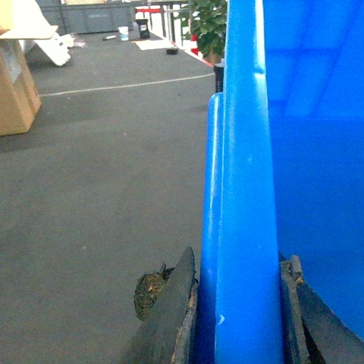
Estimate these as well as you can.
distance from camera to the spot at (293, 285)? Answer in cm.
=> 7.9 centimeters
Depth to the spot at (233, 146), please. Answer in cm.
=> 9.6 centimeters
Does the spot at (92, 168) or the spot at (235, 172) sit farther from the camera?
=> the spot at (92, 168)
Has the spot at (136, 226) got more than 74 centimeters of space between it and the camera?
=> nope
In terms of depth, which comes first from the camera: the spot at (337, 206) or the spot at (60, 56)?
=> the spot at (337, 206)
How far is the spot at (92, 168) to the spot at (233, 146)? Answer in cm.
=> 71.0 centimeters
